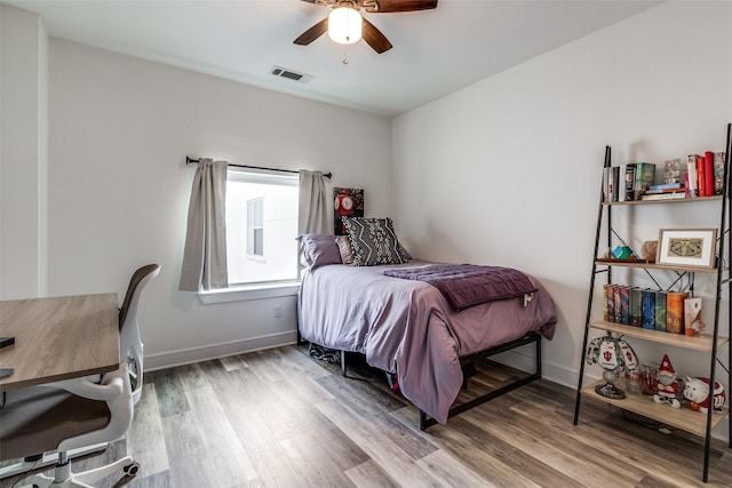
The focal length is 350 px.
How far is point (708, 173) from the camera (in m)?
1.85
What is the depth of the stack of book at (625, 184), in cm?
216.4
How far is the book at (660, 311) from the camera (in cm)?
203.5
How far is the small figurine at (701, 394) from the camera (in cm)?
188.8
